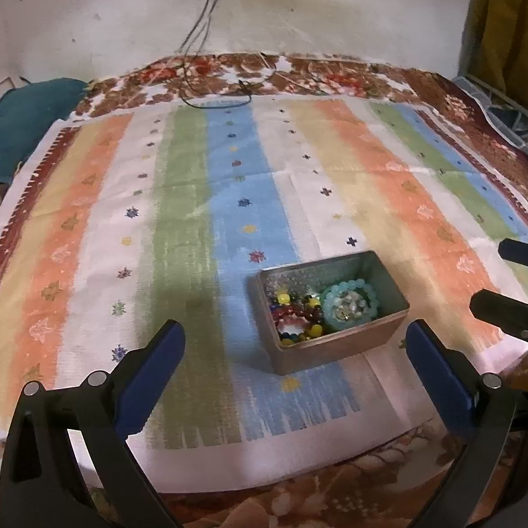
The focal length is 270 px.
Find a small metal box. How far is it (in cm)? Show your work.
Pixel: (316, 276)
Edges: (258, 326), (398, 289)
Size in pixels = sqrt((398 - 258)^2 + (326 - 289)^2) = 145 px
Actual size: about 16.0 cm
Depth = focal length * actual size / size in pixels = 270 * 16.0 / 145 = 29.8 cm
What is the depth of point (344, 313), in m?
0.322
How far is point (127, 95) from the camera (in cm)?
67.3
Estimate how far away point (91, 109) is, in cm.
62.5
